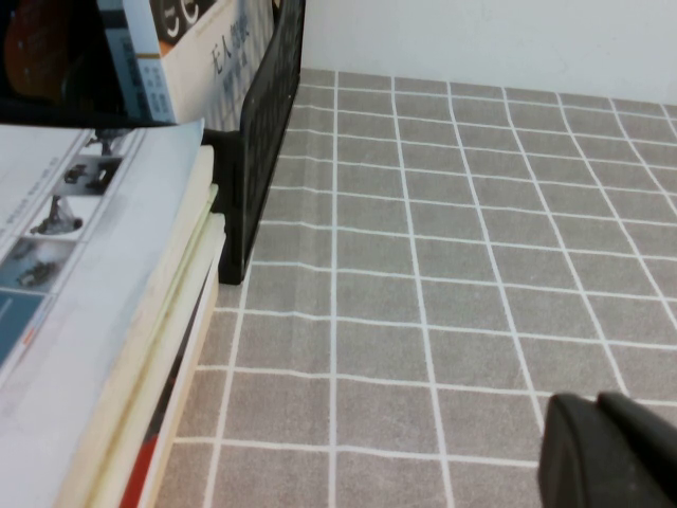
depth to the spot at (379, 449)	285mm
the spot at (401, 231)/the spot at (566, 52) farther from lens	The spot at (566, 52)
real distance the spot at (586, 111) to the spot at (89, 209)	459mm
true distance the spot at (401, 231) to the spot at (379, 449)	162mm
the spot at (89, 209) distance to camera	245mm
lens-to-spot at (586, 111) distance	563mm
